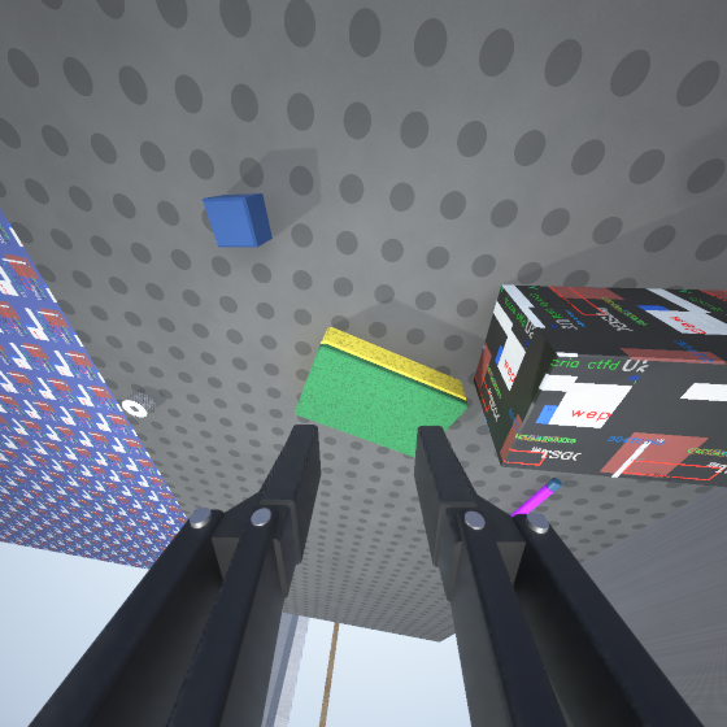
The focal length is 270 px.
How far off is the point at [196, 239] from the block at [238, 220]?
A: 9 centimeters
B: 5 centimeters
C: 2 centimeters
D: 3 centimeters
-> B
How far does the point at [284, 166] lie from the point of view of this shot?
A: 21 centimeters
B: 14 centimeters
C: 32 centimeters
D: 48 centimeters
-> B
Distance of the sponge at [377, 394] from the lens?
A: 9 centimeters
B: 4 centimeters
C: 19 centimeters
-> C
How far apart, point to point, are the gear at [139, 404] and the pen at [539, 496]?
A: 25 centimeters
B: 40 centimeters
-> B
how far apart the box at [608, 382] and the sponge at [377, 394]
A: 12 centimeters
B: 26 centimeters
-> A
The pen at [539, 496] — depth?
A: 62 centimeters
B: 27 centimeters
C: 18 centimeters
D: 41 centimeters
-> B
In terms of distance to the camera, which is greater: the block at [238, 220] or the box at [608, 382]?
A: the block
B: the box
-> A
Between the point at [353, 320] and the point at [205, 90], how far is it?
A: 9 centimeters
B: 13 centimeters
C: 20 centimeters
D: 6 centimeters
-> B
